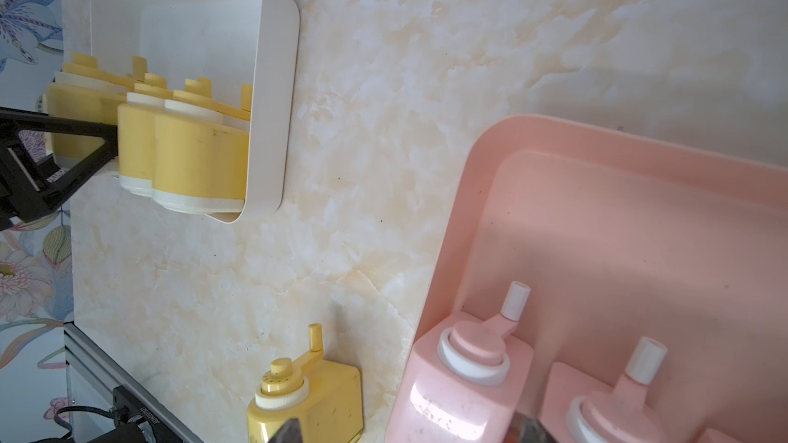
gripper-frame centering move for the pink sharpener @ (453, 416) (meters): right 0.018, down 0.033
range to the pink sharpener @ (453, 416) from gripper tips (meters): 0.051
